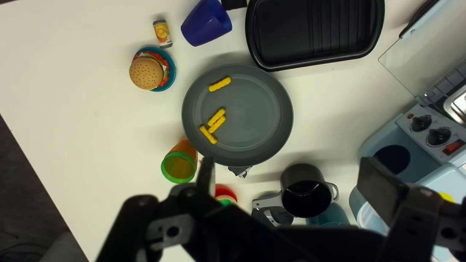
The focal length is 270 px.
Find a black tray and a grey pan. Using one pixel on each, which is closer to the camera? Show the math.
Black tray: at (316, 32), depth ≈ 54.4 cm
Grey pan: at (255, 112), depth ≈ 62.5 cm
Comparison: 54.4 < 62.5
Closer: black tray
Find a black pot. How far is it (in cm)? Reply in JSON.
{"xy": [301, 172], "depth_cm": 64.5}
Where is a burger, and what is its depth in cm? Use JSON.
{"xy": [146, 73], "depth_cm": 54.1}
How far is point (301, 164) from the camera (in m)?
0.676
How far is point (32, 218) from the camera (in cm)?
185.8
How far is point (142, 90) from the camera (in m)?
0.627
